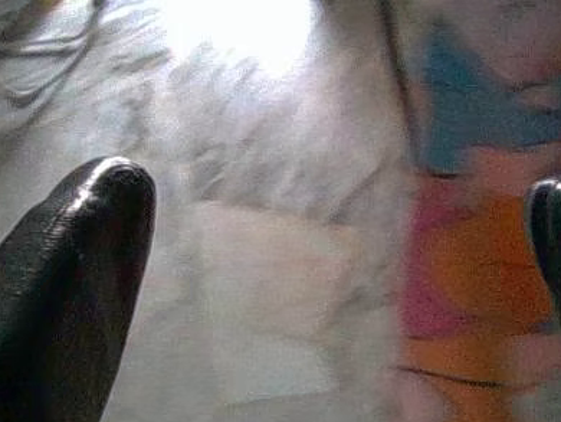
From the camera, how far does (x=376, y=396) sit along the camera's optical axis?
778 mm

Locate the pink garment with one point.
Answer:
(535, 176)

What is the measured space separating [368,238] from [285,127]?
1.014 ft

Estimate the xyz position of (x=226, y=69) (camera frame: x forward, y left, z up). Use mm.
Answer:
(1266, 117, 308)

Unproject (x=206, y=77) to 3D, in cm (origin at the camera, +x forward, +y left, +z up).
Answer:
(127.3, 16.2, 29.3)

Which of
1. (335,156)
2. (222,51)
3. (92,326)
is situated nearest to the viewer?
(92,326)

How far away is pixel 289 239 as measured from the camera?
935 millimetres

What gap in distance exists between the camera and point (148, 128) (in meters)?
1.222

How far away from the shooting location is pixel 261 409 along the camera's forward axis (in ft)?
2.661

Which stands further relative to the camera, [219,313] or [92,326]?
[219,313]

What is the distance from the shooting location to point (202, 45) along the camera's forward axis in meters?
1.356

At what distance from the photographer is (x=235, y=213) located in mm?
1003

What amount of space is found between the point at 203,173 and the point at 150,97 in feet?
1.013

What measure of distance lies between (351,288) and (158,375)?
304 mm

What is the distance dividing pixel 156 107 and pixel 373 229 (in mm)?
602

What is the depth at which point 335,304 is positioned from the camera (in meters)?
0.854

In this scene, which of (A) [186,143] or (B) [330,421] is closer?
(B) [330,421]

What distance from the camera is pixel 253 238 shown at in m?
0.959
